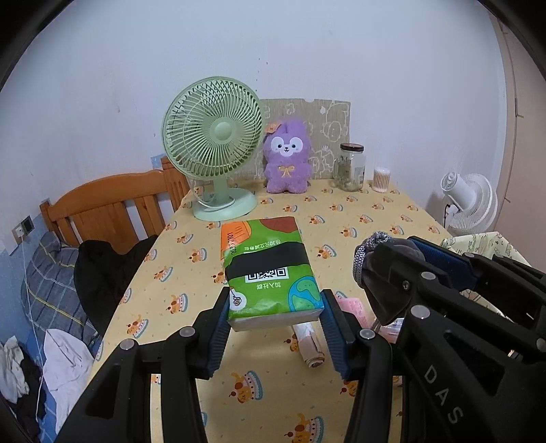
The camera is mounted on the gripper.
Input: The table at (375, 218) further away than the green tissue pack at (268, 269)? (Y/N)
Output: Y
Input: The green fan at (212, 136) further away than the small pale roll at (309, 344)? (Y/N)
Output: Y
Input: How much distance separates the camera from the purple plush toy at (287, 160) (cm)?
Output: 56.0 cm
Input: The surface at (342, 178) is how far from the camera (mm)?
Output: 599 mm
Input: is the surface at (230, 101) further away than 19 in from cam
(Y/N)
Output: N
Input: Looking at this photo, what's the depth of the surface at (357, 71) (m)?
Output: 0.488 m
